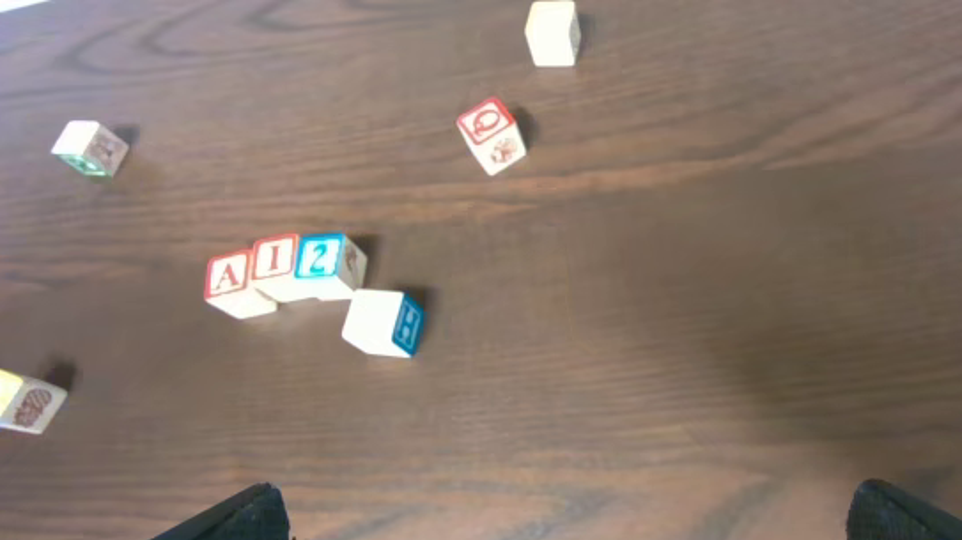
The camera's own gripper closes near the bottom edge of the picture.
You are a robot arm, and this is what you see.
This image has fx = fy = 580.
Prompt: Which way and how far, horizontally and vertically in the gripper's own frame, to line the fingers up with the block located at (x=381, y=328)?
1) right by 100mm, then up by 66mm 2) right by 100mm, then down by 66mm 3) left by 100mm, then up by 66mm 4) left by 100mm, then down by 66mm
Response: 4) left by 100mm, then down by 66mm

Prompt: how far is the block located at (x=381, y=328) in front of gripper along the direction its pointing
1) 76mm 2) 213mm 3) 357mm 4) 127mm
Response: 2) 213mm

